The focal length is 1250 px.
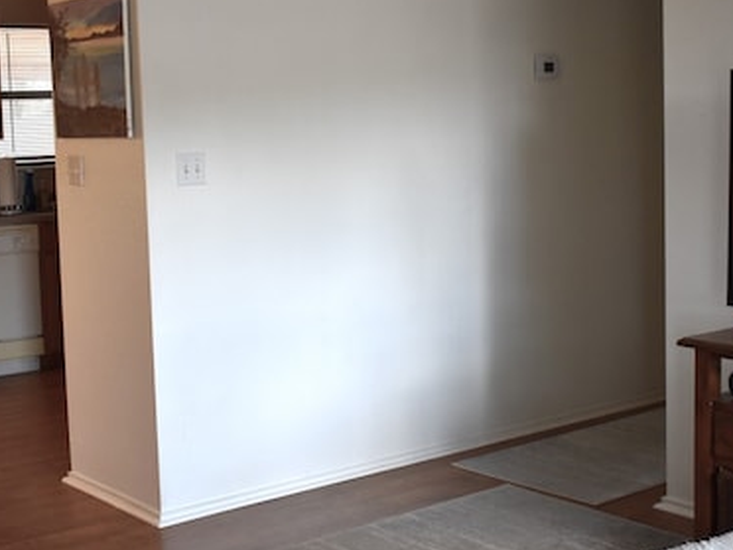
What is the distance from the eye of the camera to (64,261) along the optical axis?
15.6ft

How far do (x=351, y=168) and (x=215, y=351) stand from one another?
0.88 m

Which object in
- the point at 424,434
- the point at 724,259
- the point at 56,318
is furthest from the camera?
the point at 56,318

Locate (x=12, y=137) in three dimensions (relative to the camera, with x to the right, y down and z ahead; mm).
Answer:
(-2160, -842, 7619)

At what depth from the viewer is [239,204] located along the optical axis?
4437mm

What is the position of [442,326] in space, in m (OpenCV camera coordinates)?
(0.31, 0.21, 5.05)

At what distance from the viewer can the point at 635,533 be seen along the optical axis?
4.04 meters

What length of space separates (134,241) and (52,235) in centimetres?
306

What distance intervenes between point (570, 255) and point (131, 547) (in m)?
2.35

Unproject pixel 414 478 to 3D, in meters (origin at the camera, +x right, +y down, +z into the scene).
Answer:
(0.18, 0.77, 4.79)

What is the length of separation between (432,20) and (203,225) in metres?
1.28

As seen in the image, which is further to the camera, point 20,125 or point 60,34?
point 20,125

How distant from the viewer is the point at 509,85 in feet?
17.0

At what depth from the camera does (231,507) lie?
4.48 metres

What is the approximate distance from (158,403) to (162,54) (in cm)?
119

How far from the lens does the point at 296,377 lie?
15.2ft

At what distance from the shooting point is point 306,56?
4.55m

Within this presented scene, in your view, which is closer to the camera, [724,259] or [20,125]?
[724,259]

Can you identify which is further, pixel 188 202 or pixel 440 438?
pixel 440 438

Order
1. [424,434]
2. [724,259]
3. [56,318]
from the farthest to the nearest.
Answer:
[56,318] → [424,434] → [724,259]

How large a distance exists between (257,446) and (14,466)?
3.97 feet

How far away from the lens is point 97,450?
4693 mm

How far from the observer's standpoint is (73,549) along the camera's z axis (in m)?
4.11
